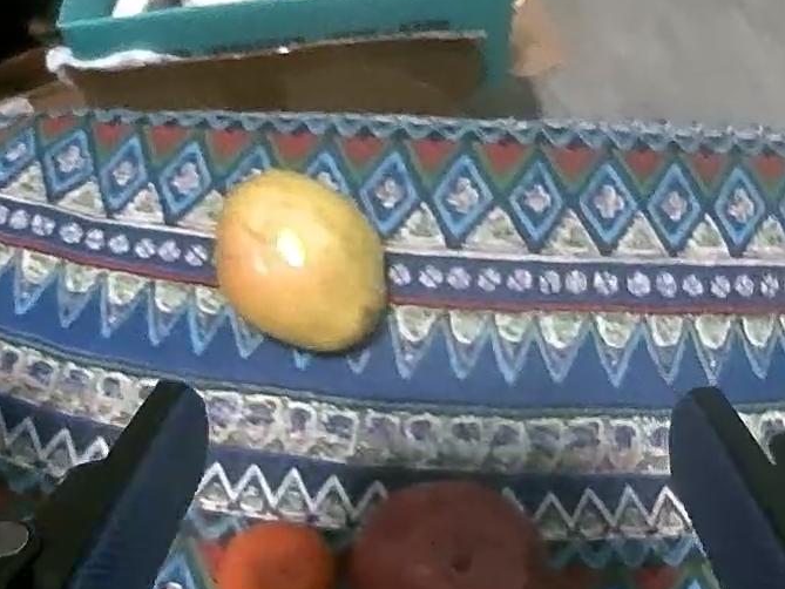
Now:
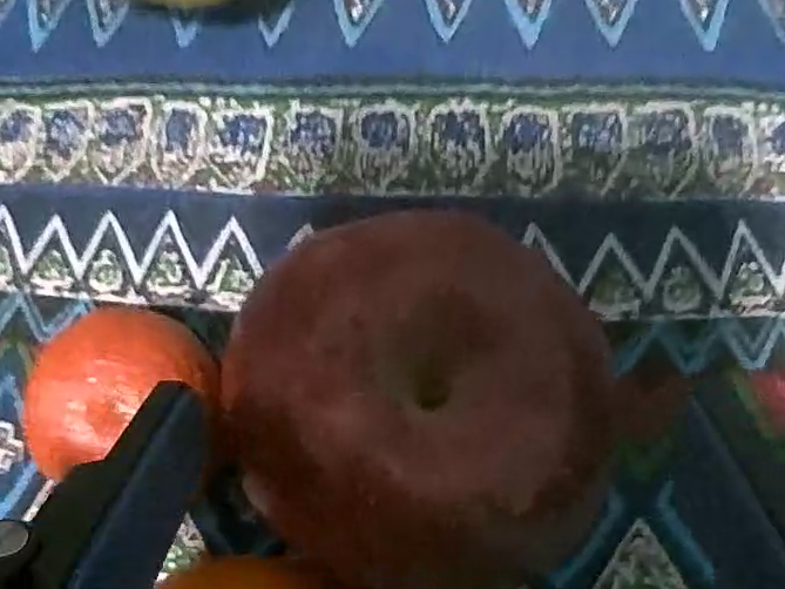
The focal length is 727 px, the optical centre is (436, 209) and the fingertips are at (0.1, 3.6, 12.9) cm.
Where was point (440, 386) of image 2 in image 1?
[466, 562]
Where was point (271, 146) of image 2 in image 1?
[357, 435]
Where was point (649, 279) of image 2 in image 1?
[572, 517]
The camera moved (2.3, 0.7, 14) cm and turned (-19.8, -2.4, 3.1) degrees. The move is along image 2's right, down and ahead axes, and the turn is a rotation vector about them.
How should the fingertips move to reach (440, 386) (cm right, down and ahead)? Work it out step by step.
Match in image 1: (466, 562)
Lens distortion: too large to triangulate
Depth by eye ≈ 10.5 cm
Right of the camera = (x - centre x) * depth / focal length = (440 - 436) * 10.5 / 727 = 0.1 cm
Down from the camera = (y - centre y) * depth / focal length = (386 - 209) * 10.5 / 727 = 2.6 cm
From the fingertips = (right, down, depth) - fingertips = (0.1, 2.6, 10.5) - (0.1, 3.6, 12.9) = (0.0, -1.0, -2.4) cm
Between the fingers? maybe
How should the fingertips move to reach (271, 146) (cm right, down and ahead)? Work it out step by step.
Match in image 1: (357, 435)
Lens distortion: small
With the camera's turn undone = (357, 435) rotated by (19.8, 2.4, -3.1) degrees = (396, 180)
Disparity in x = 396 - 271 = 125 px
Pixels from centre = 396 - 436 = -40 px
Depth = (focal length * move right - pixels from centre * move ahead) / disparity = (727 * 2.3 - (-40) * 14) / 125 = (1672.1 - (-560)) / 125 = 2232.1 / 125 = 17.9 cm
Right of the camera = (x - centre x) * depth / focal length = (271 - 436) * 17.9 / 727 = -4.1 cm
Down from the camera = (y - centre y) * depth / focal length = (146 - 209) * 17.9 / 727 = -1.6 cm
From the fingertips = (right, down, depth) - fingertips = (-4.1, -1.6, 17.9) - (0.1, 3.6, 12.9) = (-4.2, -5.2, 5.0) cm
Between the fingers? no
